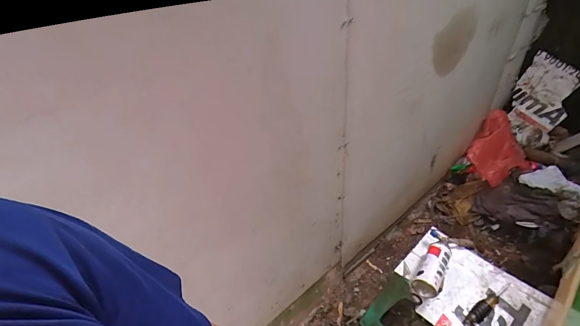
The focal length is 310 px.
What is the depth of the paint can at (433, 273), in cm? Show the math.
Endpoints: (448, 243), (419, 296)
True size ~ 17.9 cm
Size in the image = sqrt((448 - 419)**2 + (296 - 243)**2) = 60 px
Depth = focal length * true size / size in the image = 310 * 17.9 / 60 = 92.5 cm
